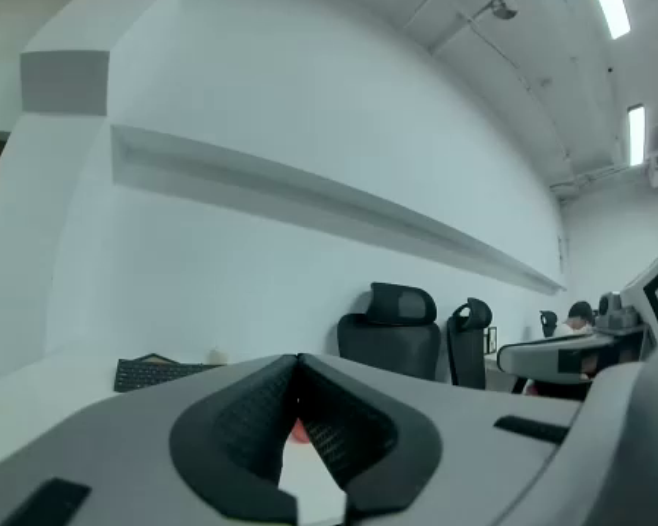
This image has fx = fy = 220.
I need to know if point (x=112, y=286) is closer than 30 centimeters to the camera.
no

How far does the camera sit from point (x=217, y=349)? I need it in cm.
Roughly 70.2 centimeters.

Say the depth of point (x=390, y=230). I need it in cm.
About 112.7 centimeters from the camera.

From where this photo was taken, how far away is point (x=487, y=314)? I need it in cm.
The camera is 119.8 centimeters from point (x=487, y=314).

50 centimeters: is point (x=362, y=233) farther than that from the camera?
yes

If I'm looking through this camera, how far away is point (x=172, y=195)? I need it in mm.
678 millimeters or so.

